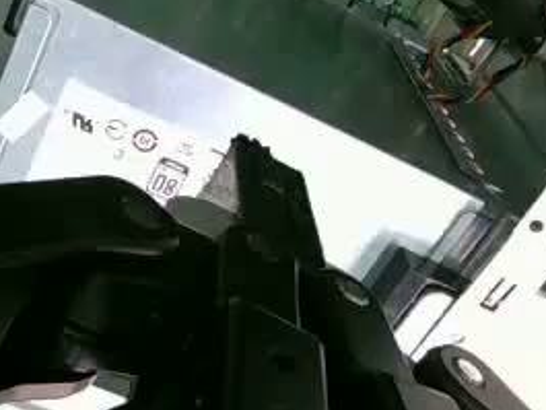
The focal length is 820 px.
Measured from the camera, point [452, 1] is 0.324 m away.
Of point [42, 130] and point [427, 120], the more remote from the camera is point [427, 120].
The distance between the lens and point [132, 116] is 0.216 m.
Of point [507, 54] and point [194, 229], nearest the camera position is point [194, 229].
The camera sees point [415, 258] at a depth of 0.238 m.
